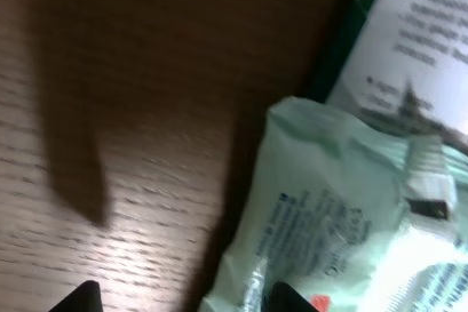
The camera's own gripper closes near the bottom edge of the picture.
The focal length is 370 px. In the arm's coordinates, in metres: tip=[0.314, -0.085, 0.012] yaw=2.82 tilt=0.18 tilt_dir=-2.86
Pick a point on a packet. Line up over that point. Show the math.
Packet: pixel (413, 269)
Where the gripper would land: (168, 253)
Gap right in the picture ≈ 0.053 m
Gap up in the picture ≈ 0.015 m (measured parallel to the ground, though from here the point appears below the landing spot)
Picture right, in the arm's axes = (cos(yaw), sin(yaw)) = (cos(2.82), sin(2.82)) = (-0.949, 0.316)
Picture up, in the arm's axes = (-sin(yaw), cos(yaw)) = (-0.316, -0.949)
Move = gap right × picture right + gap up × picture up = 0.053 × (-0.949, 0.316) + 0.015 × (-0.316, -0.949) = (-0.055, 0.003) m
New position = tip + move = (0.314, -0.085) + (-0.055, 0.003) = (0.259, -0.082) m
Distance to move = √((-0.055)² + 0.003²) = 0.055 m
Lined up already (within 0.02 m)? 0.055 ≥ 0.02, so no
